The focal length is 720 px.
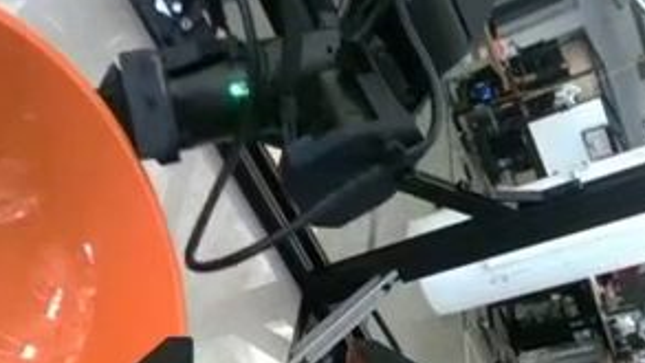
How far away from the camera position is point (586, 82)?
477.5cm

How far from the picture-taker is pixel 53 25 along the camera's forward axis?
508mm

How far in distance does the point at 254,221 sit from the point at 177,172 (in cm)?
13.4

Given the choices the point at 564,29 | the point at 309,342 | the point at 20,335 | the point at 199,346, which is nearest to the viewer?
the point at 20,335

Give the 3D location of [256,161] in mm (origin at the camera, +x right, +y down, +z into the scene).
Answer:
(-69, -19, 727)

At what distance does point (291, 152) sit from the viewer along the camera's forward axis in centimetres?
39.6

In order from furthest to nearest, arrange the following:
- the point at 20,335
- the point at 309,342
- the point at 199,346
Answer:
the point at 309,342 > the point at 199,346 > the point at 20,335

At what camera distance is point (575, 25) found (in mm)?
4801

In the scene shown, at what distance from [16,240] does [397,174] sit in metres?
0.202

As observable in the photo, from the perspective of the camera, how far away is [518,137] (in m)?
4.898

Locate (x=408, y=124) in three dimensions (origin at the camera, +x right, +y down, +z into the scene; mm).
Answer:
(43, -29, 392)

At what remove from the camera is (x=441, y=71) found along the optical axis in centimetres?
43.3

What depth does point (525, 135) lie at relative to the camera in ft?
16.025

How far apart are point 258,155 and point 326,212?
33.7cm

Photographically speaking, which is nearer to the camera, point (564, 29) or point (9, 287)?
point (9, 287)

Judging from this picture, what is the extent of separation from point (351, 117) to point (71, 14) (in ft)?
0.879

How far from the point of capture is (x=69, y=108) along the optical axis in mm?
322

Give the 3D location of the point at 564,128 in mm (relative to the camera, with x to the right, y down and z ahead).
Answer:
(1488, -317, 4815)

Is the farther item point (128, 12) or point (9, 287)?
point (128, 12)

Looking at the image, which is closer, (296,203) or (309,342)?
(296,203)

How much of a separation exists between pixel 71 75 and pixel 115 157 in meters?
0.044

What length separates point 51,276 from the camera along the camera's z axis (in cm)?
33.5

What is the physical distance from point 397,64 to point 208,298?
26.4 centimetres
